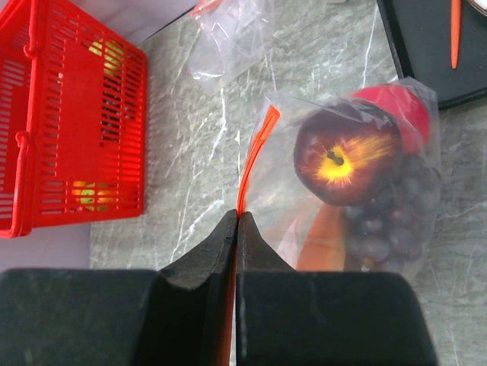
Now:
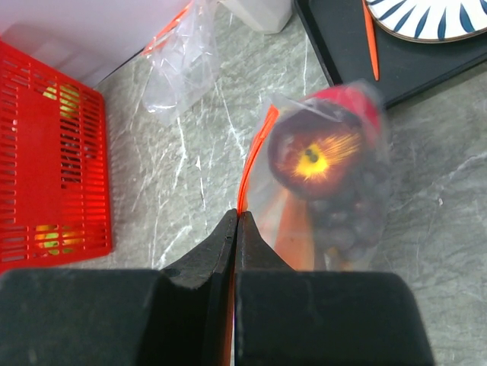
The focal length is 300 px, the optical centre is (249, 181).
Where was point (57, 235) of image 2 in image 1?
[93, 192]
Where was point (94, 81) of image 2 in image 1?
[139, 39]
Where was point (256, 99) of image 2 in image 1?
[308, 76]
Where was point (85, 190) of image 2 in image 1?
[122, 150]
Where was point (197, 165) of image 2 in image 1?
[236, 139]
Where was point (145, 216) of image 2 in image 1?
[178, 184]
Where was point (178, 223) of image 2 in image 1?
[210, 196]
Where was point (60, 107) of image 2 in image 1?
[104, 64]
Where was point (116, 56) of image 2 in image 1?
[163, 14]
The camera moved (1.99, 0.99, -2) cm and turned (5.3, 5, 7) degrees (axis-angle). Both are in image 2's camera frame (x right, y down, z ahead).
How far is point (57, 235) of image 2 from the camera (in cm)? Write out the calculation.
Same point in image 1: (93, 192)
Lens distortion: small
Corrected for the turn = (93, 192) rotated by (-5.3, -5, -7) degrees = (61, 243)
Shift in y = 243 − 235 = 8 px, too small to triangulate
Depth ≈ 54.0 cm
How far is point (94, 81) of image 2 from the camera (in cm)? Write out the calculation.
Same point in image 1: (139, 39)
Lens distortion: small
Corrected for the turn = (139, 39) rotated by (-5.3, -5, -7) degrees = (98, 83)
Shift in x = 98 − 94 = 4 px, too small to triangulate
Depth ≈ 76.0 cm
